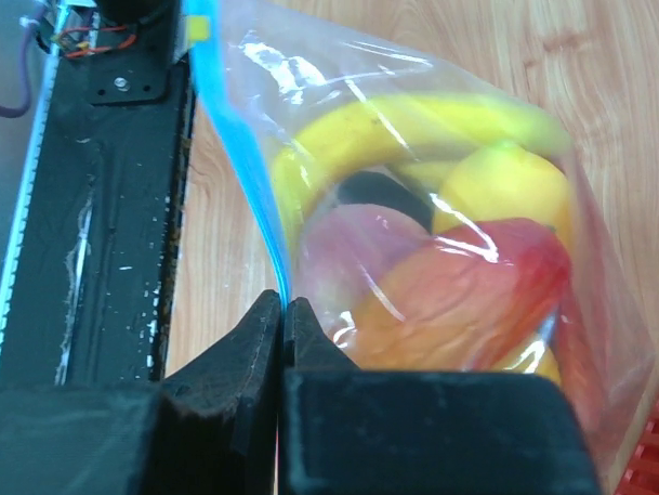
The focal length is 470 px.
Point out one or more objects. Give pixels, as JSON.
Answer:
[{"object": "teal zipper", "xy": [240, 166]}]

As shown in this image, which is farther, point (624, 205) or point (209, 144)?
point (209, 144)

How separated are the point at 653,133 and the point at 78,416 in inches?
15.34

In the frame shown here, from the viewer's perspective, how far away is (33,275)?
0.337 meters

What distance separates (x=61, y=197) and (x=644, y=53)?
0.450 meters

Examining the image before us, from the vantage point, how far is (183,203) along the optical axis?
35.6 centimetres

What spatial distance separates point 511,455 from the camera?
0.104 ft

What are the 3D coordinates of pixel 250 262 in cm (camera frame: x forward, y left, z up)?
(32.8, 5.7, -1.1)

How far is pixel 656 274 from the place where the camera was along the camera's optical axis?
0.300m

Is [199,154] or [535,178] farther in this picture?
[199,154]

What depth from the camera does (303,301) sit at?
13.4cm

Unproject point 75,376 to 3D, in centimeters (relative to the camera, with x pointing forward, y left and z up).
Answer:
(31.4, 17.8, -9.0)

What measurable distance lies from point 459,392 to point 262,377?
53 mm

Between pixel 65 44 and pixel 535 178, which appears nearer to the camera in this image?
pixel 535 178

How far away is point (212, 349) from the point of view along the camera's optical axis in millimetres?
96

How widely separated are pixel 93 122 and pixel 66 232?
9.5cm

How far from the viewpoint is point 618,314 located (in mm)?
290

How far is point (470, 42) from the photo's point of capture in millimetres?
362
